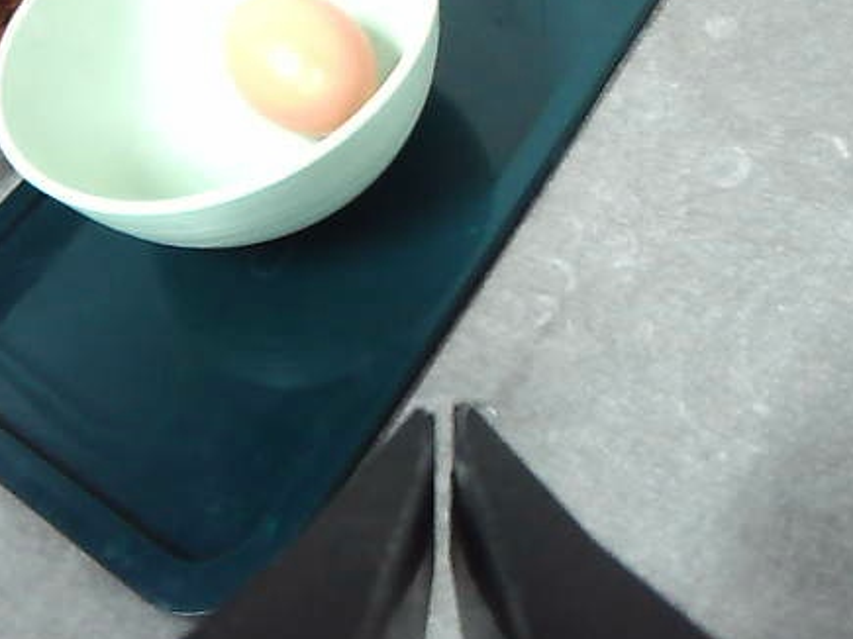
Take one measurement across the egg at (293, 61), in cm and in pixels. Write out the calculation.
True size ≈ 4.0 cm
Endpoints: (250, 105), (343, 12)
Size in pixels = √((343 − 250)² + (105 − 12)²) = 132 px
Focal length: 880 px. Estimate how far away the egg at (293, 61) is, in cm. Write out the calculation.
Depth = focal length × true size ÷ size in pixels = 880 × 4.0 ÷ 132 = 26.7 cm
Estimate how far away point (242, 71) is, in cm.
26.5
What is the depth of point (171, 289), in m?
0.28
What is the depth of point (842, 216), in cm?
24.9
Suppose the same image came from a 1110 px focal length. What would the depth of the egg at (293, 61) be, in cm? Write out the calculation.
Depth = focal length × true size ÷ size in pixels = 1110 × 4.0 ÷ 132 = 33.6 cm
